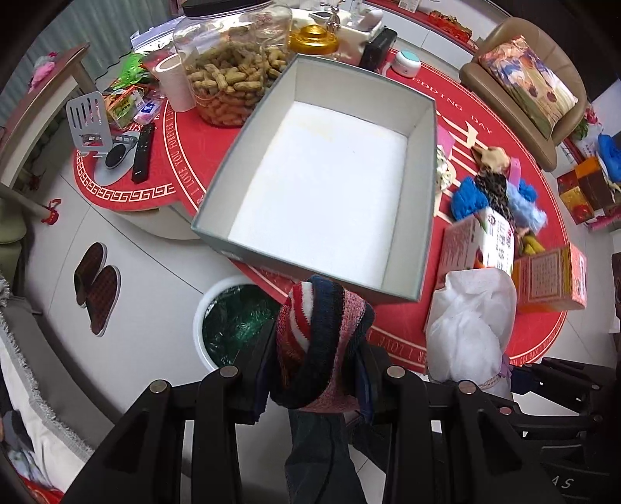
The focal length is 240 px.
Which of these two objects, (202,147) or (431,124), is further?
(202,147)

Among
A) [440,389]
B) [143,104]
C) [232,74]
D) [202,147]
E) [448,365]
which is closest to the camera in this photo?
[440,389]

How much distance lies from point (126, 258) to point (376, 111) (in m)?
0.859

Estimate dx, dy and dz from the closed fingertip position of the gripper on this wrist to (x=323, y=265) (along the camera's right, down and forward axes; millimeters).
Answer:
(13, -33, 148)

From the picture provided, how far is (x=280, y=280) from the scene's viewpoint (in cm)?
27.1

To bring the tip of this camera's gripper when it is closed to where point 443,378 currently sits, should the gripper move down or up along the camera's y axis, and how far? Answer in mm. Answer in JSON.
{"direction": "down", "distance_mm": 27}

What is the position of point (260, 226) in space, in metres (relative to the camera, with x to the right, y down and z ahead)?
(-0.063, -0.046, 0.280)

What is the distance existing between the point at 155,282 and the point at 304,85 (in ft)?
2.315

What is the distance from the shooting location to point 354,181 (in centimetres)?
30.3

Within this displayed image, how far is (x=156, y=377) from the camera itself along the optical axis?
1.982ft

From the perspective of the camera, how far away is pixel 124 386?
57.4 centimetres

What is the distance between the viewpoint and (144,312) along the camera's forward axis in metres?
0.638

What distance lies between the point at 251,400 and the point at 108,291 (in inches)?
33.25

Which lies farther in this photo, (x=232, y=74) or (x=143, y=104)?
(x=143, y=104)

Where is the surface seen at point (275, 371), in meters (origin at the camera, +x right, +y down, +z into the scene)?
(-0.016, 0.045, 0.093)

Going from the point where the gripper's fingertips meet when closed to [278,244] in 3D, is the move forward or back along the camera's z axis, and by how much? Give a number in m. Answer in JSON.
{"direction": "forward", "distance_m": 0.147}

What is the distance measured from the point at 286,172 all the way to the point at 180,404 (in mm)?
288

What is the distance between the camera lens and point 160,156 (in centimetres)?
36.4

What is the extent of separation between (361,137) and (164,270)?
0.686 m

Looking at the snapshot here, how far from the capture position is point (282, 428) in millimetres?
625

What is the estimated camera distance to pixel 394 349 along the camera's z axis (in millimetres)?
272

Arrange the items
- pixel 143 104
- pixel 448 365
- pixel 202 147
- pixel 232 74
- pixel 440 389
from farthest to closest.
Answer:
pixel 143 104 → pixel 202 147 → pixel 232 74 → pixel 448 365 → pixel 440 389

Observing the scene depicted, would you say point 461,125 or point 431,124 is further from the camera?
point 461,125

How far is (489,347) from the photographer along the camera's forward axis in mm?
101

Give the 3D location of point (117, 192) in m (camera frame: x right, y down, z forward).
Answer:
(-0.392, -0.145, 0.346)

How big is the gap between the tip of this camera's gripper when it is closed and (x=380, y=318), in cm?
17.1

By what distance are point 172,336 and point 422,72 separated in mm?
1018
